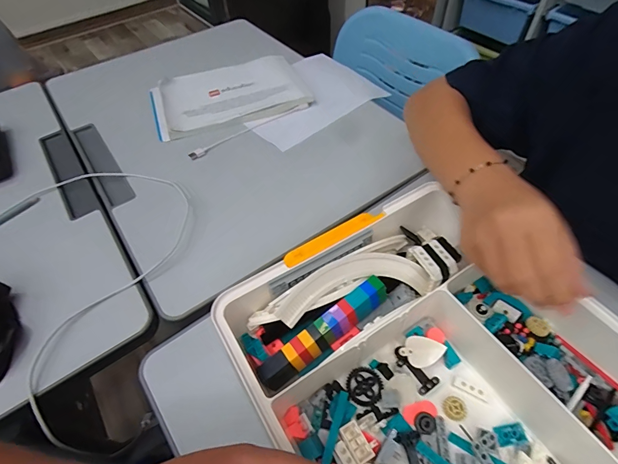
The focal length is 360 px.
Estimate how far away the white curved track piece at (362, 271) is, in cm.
35.3
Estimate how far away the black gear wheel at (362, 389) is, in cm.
34.8
